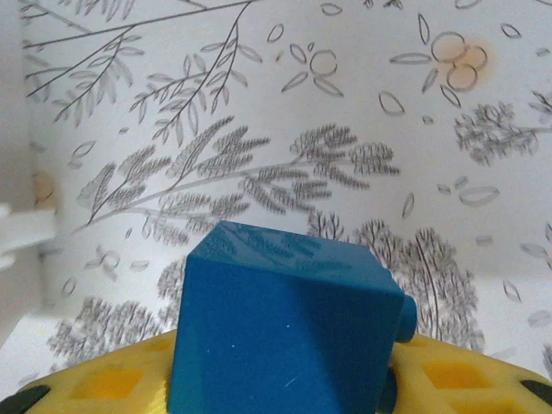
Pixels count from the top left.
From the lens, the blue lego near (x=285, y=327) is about 6.3 cm away.
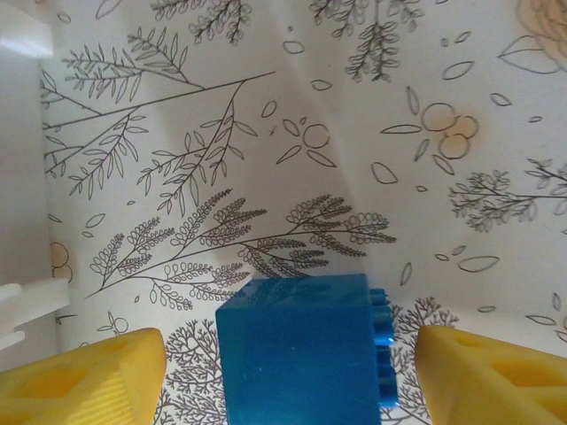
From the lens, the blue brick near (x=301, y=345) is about 8.2 cm away.
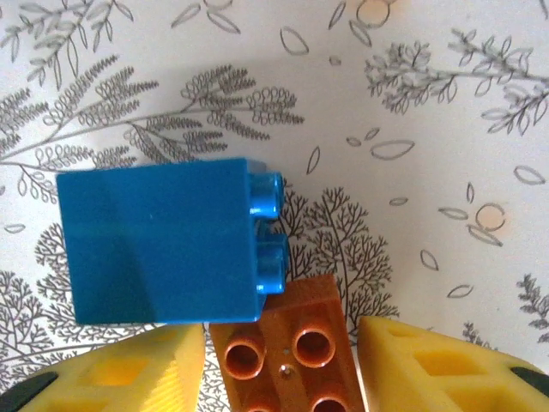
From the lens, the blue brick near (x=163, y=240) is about 6.4 cm away.
